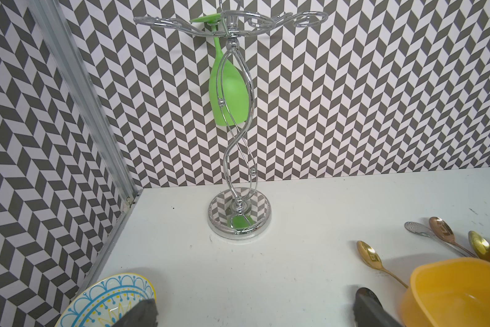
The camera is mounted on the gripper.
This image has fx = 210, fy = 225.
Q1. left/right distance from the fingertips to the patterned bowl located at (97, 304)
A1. 21.3 cm left

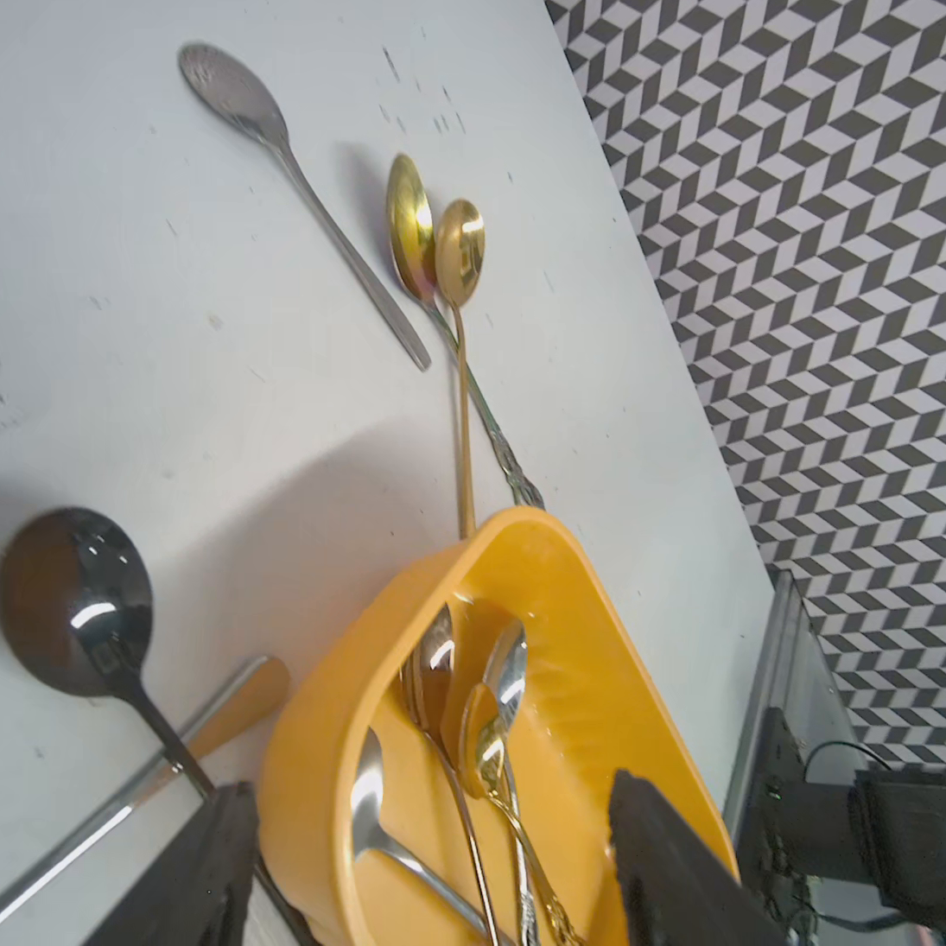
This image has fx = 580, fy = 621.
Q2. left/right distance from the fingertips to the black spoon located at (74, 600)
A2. 9.0 cm left

